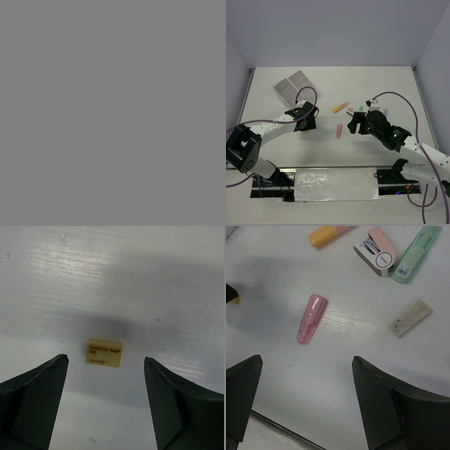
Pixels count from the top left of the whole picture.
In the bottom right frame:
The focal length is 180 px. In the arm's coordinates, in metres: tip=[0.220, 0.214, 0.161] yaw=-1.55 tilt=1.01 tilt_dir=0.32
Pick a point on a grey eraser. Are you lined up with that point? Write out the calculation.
Grey eraser: pixel (409, 317)
Where the gripper would land if lowered vertically: (351, 355)
Offset right in the picture ≈ 0.081 m
Offset up in the picture ≈ 0.051 m
Picture right, in the arm's axes = (cos(yaw), sin(yaw)) = (cos(-1.55), sin(-1.55)) = (0.021, -1.000)
Picture up, in the arm's axes = (-sin(yaw), cos(yaw)) = (1.000, 0.021)
Move = offset right · picture right + offset up · picture up = 0.081 · (0.021, -1.000) + 0.051 · (1.000, 0.021) = (0.053, -0.080) m
Goal = tip + move = (0.220, 0.214) + (0.053, -0.080) = (0.273, 0.134) m
Distance to move = √(0.053² + (-0.080)²) = 0.096 m
Lined up (within 0.02 m)? 0.096 ≥ 0.02, so no
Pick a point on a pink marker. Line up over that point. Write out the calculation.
Pink marker: pixel (311, 320)
Where the gripper would land if lowered vertically: (351, 355)
Offset right in the picture ≈ -0.060 m
Offset up in the picture ≈ 0.057 m
Picture right, in the arm's axes = (cos(yaw), sin(yaw)) = (cos(-1.55), sin(-1.55)) = (0.021, -1.000)
Picture up, in the arm's axes = (-sin(yaw), cos(yaw)) = (1.000, 0.021)
Move = offset right · picture right + offset up · picture up = -0.060 · (0.021, -1.000) + 0.057 · (1.000, 0.021) = (0.056, 0.061) m
Goal = tip + move = (0.220, 0.214) + (0.056, 0.061) = (0.276, 0.275) m
Distance to move = √(0.056² + 0.061²) = 0.083 m
Already lined up (within 0.02 m)? 0.083 ≥ 0.02, so no
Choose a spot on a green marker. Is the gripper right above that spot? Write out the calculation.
Green marker: pixel (417, 252)
Where the gripper would land if lowered vertically: (351, 355)
Offset right in the picture ≈ 0.094 m
Offset up in the picture ≈ 0.136 m
Picture right, in the arm's axes = (cos(yaw), sin(yaw)) = (cos(-1.55), sin(-1.55)) = (0.021, -1.000)
Picture up, in the arm's axes = (-sin(yaw), cos(yaw)) = (1.000, 0.021)
Move = offset right · picture right + offset up · picture up = 0.094 · (0.021, -1.000) + 0.136 · (1.000, 0.021) = (0.138, -0.091) m
Goal = tip + move = (0.220, 0.214) + (0.138, -0.091) = (0.358, 0.123) m
Distance to move = √(0.138² + (-0.091)²) = 0.165 m
Lined up (within 0.02 m)? 0.165 ≥ 0.02, so no
